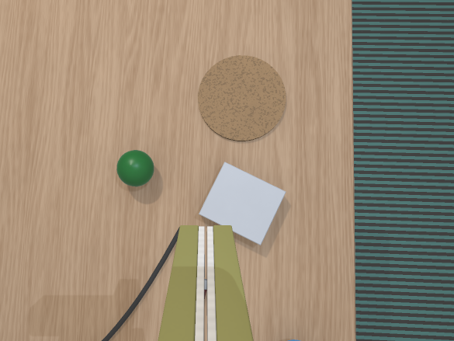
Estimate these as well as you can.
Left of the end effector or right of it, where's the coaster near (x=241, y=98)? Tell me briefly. Right, no doubt.
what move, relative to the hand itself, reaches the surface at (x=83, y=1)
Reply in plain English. 5.9 inches to the left, 2.8 inches up and 14.4 inches forward, relative to the hand.
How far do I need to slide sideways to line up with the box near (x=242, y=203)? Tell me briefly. Probably 1.5 inches to the right.
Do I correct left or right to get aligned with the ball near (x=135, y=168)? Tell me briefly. Hmm, left.
